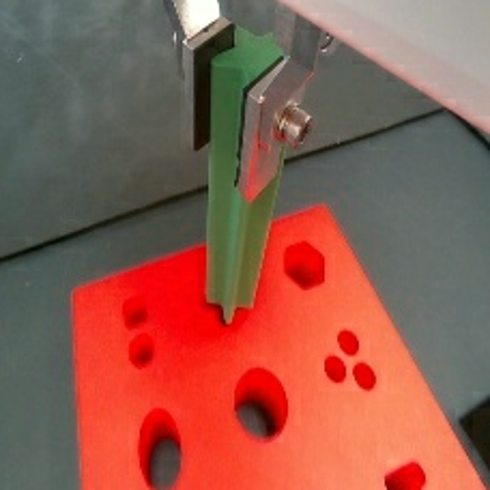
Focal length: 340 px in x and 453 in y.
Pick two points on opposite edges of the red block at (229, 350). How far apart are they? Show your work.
Physical size ≈ 23.7 cm
Edges: (76, 350), (405, 350)
Size in pixels = 405 - 76 = 329 px
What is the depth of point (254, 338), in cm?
24.7
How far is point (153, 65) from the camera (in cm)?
35.6
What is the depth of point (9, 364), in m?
0.287
